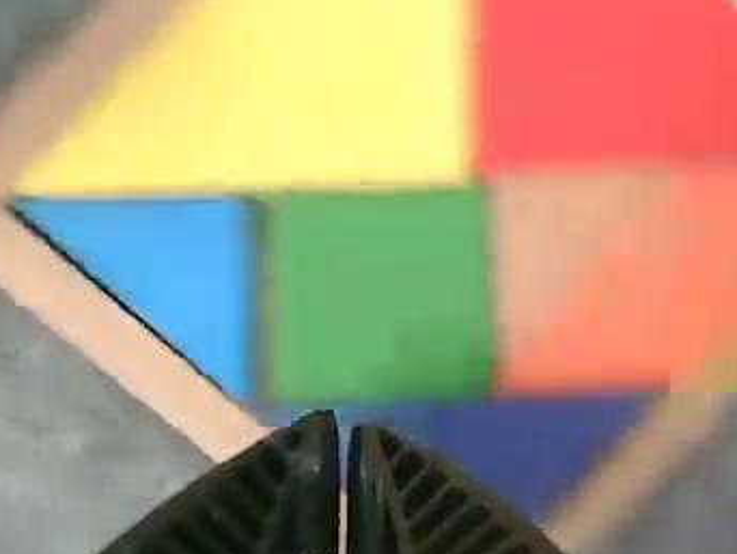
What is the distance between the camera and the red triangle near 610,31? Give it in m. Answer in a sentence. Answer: It's roughly 0.155 m from the lens.
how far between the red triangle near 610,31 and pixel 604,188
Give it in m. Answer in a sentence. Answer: It comes to 0.025 m.
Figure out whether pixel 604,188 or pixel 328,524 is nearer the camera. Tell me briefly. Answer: Pixel 328,524.
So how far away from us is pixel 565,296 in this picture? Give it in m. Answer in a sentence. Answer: It's roughly 0.162 m from the lens.
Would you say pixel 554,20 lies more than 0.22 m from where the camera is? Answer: No
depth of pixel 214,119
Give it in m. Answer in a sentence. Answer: I'd estimate 0.151 m.
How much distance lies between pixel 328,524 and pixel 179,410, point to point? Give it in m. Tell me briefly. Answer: 0.053 m
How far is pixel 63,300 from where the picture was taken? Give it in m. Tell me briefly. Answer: Looks like 0.157 m.
